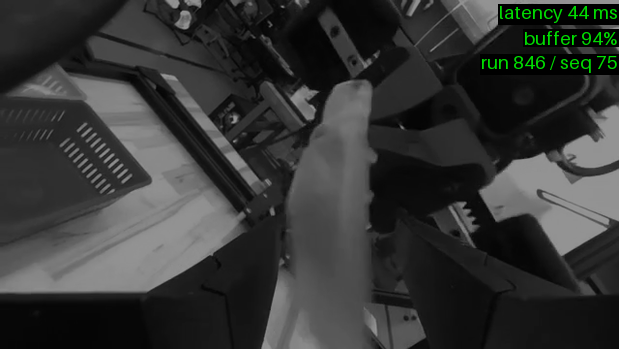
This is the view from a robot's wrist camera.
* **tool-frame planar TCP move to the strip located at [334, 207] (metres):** left 0.00; up 0.02
